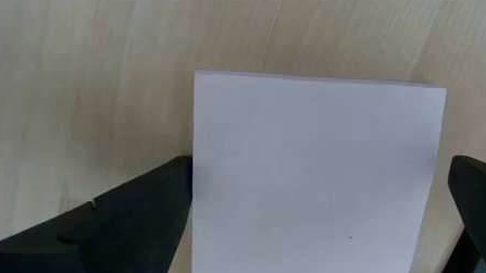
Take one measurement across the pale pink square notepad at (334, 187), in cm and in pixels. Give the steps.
True span ≈ 6.9 cm
Endpoints: (193, 185), (430, 189)
Span in pixels = √((430 − 193)² + (189 − 185)²) = 237 px
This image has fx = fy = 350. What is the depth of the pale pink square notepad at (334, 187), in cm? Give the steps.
Depth = focal length × true span ÷ span in pixels = 350 × 6.9 ÷ 237 = 10.2 cm
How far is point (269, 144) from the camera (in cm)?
9.4
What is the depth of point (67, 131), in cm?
9.2
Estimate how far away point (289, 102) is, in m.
0.091
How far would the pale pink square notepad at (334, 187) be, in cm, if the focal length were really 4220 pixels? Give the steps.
Depth = focal length × true span ÷ span in pixels = 4220 × 6.9 ÷ 237 = 122.9 cm
